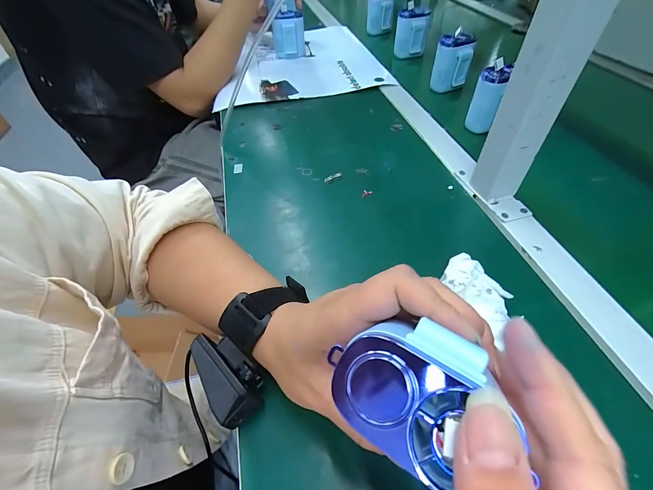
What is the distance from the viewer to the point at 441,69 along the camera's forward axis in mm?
541

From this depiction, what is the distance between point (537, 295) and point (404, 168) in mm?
218

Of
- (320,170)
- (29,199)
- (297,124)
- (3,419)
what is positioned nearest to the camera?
(3,419)

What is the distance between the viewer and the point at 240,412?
0.212 meters

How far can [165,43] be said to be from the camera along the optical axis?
1.811 ft

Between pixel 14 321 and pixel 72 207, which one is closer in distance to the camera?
pixel 14 321

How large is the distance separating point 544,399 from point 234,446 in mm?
387

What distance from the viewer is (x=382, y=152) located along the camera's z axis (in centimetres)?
44.6

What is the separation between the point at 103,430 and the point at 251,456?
0.099 m

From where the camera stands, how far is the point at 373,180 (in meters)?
0.410

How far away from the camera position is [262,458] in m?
0.226

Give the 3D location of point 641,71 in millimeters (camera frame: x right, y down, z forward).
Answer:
(614, -337, 606)

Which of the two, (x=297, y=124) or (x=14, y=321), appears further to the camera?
(x=297, y=124)

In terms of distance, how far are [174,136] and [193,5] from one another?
40.9cm

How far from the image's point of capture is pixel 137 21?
0.515 m

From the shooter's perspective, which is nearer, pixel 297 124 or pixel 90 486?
pixel 90 486

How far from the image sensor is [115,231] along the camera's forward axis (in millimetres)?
266

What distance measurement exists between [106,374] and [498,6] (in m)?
1.288

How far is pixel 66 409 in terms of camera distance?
0.170 metres

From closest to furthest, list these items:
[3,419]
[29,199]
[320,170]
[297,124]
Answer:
[3,419]
[29,199]
[320,170]
[297,124]

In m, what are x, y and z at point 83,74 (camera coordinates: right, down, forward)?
(-0.461, -0.323, 0.590)

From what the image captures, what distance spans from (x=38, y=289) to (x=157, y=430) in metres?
0.126

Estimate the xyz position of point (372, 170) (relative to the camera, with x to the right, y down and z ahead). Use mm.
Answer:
(63, -102, 424)
